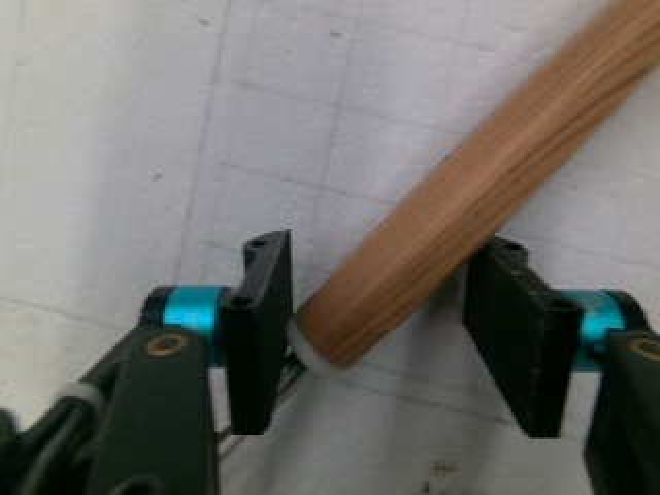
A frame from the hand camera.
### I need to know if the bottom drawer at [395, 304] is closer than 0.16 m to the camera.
I don't see the bottom drawer anywhere in the frame.

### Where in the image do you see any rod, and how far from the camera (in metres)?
[479, 186], 0.09 m

